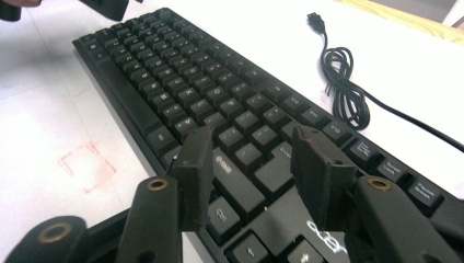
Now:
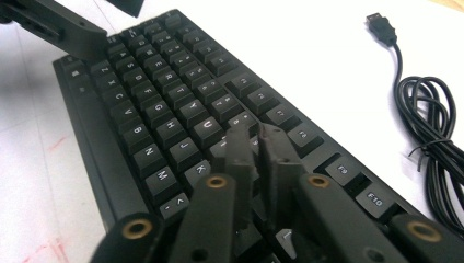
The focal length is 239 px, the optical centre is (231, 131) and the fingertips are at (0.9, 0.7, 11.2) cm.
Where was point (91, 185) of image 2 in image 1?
[111, 114]
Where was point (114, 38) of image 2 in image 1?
[120, 25]
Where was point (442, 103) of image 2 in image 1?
[349, 63]
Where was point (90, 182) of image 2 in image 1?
[110, 112]
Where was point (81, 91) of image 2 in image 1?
[99, 56]
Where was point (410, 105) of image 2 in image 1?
[328, 64]
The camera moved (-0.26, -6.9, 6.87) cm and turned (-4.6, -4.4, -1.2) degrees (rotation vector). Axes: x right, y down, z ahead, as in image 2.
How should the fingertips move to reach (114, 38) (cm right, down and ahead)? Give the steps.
Same point in image 1: (120, 25)
Lens distortion: small
Without the rotation = (120, 25) rotated by (4.6, 4.4, 1.2) degrees = (140, 3)
Shift in y = 3 - 38 = -35 px
Pixels from centre = 3 - 131 = -128 px
Depth = (focal length * move down - pixels from centre * move ahead) / shift = (239 * (-6.9) - (-128) * 6.87) / (-35) = (-1649.1 - (-879.36)) / (-35) = -769.74 / (-35) = 22.0 cm
Right of the camera = (x - centre x) * depth / focal length = (114 - 231) * 22.0 / 239 = -10.8 cm
Down from the camera = (y - centre y) * depth / focal length = (38 - 131) * 22.0 / 239 = -8.6 cm
Offset = (right, down, depth) - fingertips = (-10.8, -8.6, 22.0) - (0.9, 0.7, 11.2) = (-11.7, -9.3, 10.8) cm
If I closed now, would that point be between the fingertips? no
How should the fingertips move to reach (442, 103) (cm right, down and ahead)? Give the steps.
Same point in image 1: (349, 63)
Lens distortion: small
Without the rotation = (349, 63) rotated by (4.6, 4.4, 1.2) degrees = (378, 41)
Shift in x = 378 - 442 = -64 px
Pixels from centre = 378 - 231 = 147 px
Depth = (focal length * move right - pixels from centre * move ahead) / shift = (239 * (-0.26) - 147 * 6.87) / (-64) = (-62.14 - 1009.89) / (-64) = -1072.03 / (-64) = 16.8 cm
Right of the camera: about 15.0 cm
Down from the camera: about -1.9 cm
Offset = (right, down, depth) - fingertips = (15.0, -1.9, 16.8) - (0.9, 0.7, 11.2) = (14.1, -2.6, 5.6) cm
If I closed now, would that point be between the fingertips? no
